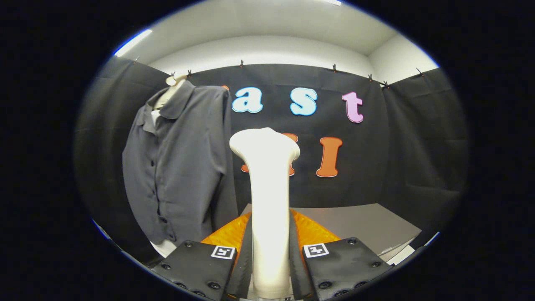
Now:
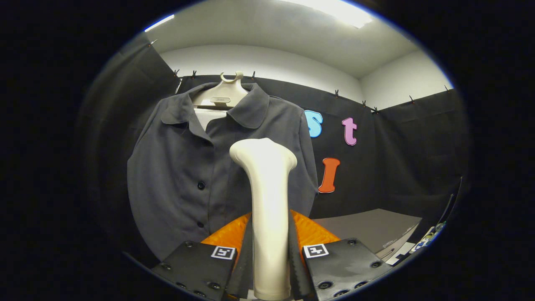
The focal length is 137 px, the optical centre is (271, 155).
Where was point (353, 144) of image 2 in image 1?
[359, 121]
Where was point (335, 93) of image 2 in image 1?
[332, 67]
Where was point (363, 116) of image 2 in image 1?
[370, 90]
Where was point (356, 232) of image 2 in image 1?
hidden
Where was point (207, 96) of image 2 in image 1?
[161, 100]
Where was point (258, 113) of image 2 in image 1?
[178, 106]
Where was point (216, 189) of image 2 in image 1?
[157, 165]
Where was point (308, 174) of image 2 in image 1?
[207, 151]
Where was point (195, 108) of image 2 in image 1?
[153, 111]
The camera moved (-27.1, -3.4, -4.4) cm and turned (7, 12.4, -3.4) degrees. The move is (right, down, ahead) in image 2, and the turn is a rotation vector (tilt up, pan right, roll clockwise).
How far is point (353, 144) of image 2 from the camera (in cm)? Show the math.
In image 1: (359, 121)
Lens distortion: too large to triangulate
Estimated depth ≈ 114.1 cm
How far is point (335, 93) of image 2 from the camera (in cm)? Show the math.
In image 1: (332, 67)
Lens distortion: too large to triangulate
Estimated depth ≈ 121.5 cm
